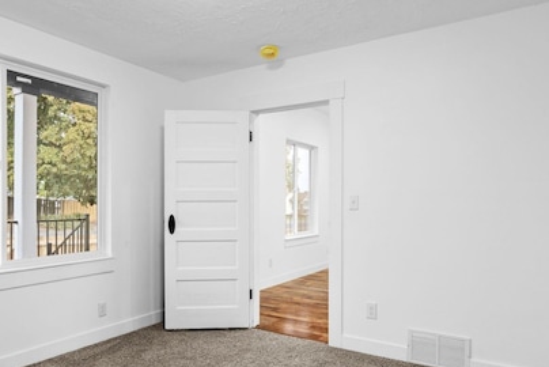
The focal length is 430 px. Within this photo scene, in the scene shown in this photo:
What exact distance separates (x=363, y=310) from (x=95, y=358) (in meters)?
2.06

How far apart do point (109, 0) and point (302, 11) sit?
48.4 inches

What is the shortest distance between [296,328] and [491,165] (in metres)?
2.16

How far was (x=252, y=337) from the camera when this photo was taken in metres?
3.64

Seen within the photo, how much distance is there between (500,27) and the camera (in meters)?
2.96

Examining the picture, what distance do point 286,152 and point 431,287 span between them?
11.6 ft

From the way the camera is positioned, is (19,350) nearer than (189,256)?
Yes

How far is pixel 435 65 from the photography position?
318 centimetres

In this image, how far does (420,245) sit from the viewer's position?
3.18 m

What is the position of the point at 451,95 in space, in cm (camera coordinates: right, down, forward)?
(123, -60, 311)

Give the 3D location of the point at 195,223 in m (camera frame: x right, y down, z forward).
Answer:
(-0.73, 0.37, 3.90)

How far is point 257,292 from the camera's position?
161 inches

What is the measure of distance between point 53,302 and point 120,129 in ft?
5.01

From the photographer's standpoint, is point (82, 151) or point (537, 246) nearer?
point (537, 246)

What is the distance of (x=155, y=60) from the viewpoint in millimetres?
3824

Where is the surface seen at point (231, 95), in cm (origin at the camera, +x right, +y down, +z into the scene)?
(-42, -83, 416)

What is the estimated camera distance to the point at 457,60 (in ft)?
10.2

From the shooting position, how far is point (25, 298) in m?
2.93

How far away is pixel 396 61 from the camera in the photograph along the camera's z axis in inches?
131

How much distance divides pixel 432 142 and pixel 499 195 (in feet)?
1.85

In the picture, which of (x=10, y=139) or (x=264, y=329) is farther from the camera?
(x=264, y=329)
